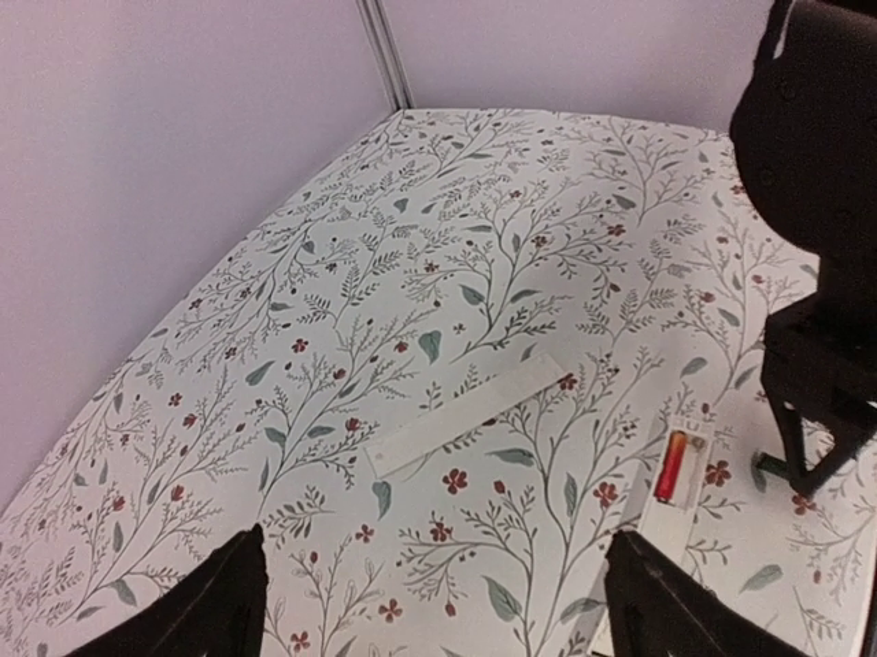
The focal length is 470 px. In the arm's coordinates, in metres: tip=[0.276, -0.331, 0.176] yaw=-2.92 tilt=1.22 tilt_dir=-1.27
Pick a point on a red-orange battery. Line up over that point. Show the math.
Red-orange battery: pixel (674, 455)
Spot straight below the gripper: (506, 631)
Error right in the image ≈ 0.108 m
Error up in the image ≈ 0.083 m
Image right, in the arm's axes = (cos(yaw), sin(yaw)) = (cos(-2.92), sin(-2.92)) = (-0.976, -0.220)
Image up, in the arm's axes = (-sin(yaw), cos(yaw)) = (0.220, -0.976)
Move = error right * image right + error up * image up = 0.108 * (-0.976, -0.220) + 0.083 * (0.220, -0.976) = (-0.087, -0.105) m
Target = tip + move = (0.276, -0.331) + (-0.087, -0.105) = (0.189, -0.436) m
Distance to move = sqrt((-0.087)^2 + (-0.105)^2) = 0.136 m
Lined up before the move (within 0.02 m)? 0.136 >= 0.02, so no
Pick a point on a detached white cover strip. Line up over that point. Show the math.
Detached white cover strip: pixel (467, 411)
Spot straight below the gripper: (506, 631)
Error right in the image ≈ -0.017 m
Error up in the image ≈ 0.149 m
Image right, in the arm's axes = (cos(yaw), sin(yaw)) = (cos(-2.92), sin(-2.92)) = (-0.976, -0.220)
Image up, in the arm's axes = (-sin(yaw), cos(yaw)) = (0.220, -0.976)
Move = error right * image right + error up * image up = -0.017 * (-0.976, -0.220) + 0.149 * (0.220, -0.976) = (0.049, -0.142) m
Target = tip + move = (0.276, -0.331) + (0.049, -0.142) = (0.325, -0.473) m
Distance to move = sqrt(0.049^2 + (-0.142)^2) = 0.150 m
Lined up before the move (within 0.02 m)? 0.150 >= 0.02, so no
